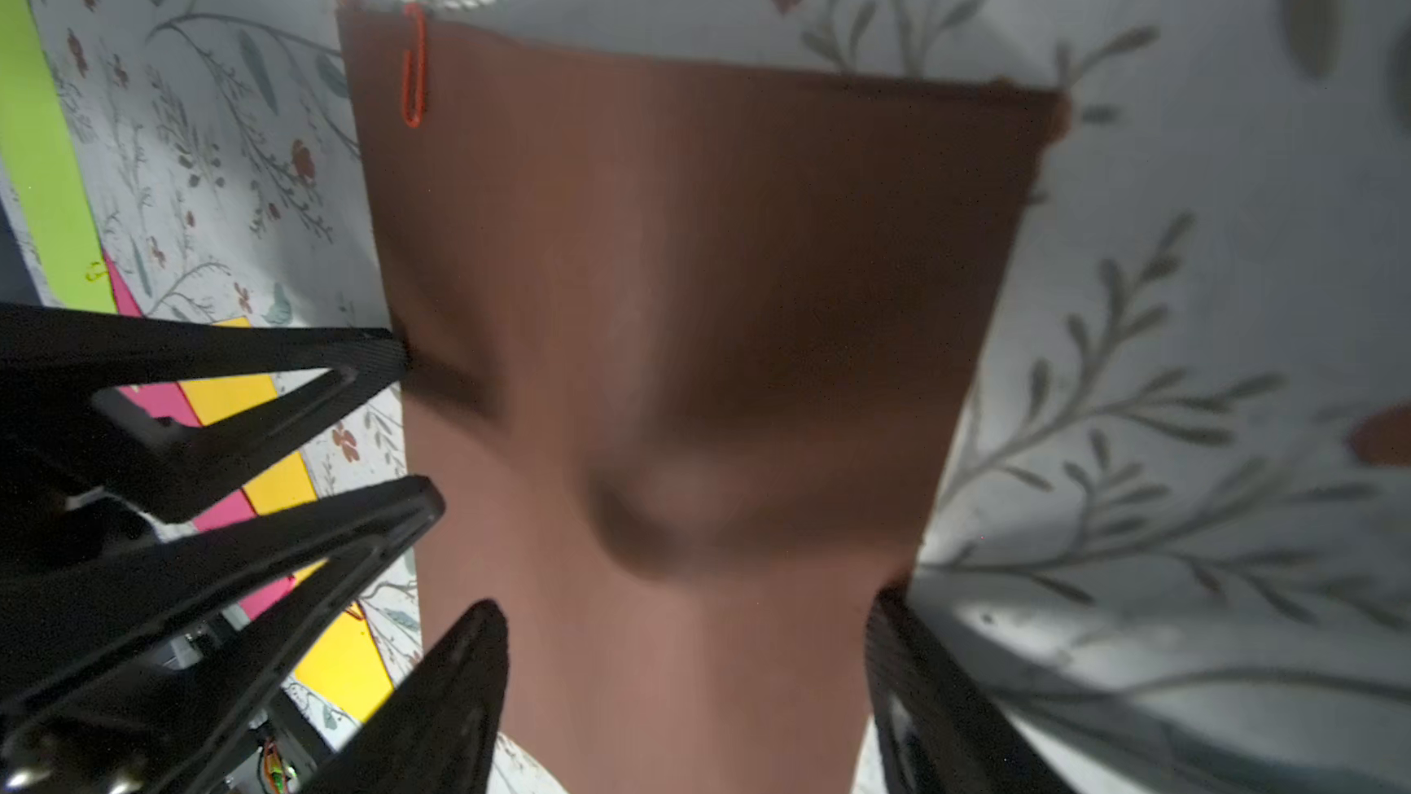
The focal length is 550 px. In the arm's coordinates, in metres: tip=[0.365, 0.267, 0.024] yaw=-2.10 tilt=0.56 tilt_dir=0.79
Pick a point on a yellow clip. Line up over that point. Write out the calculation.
Yellow clip: pixel (94, 273)
Where the gripper would land: (740, 572)
Offset right in the picture ≈ -0.404 m
Offset up in the picture ≈ 0.002 m
Picture right, in the arm's axes = (cos(yaw), sin(yaw)) = (cos(-2.10), sin(-2.10)) = (-0.505, -0.863)
Picture up, in the arm's axes = (-sin(yaw), cos(yaw)) = (0.863, -0.505)
Move = offset right * picture right + offset up * picture up = -0.404 * (-0.505, -0.863) + 0.002 * (0.863, -0.505) = (0.206, 0.348) m
Target = tip + move = (0.365, 0.267) + (0.206, 0.348) = (0.571, 0.615) m
Length of the move = sqrt(0.206^2 + 0.348^2) = 0.404 m
Lined up before moving (within 0.02 m)? 0.404 >= 0.02, so no
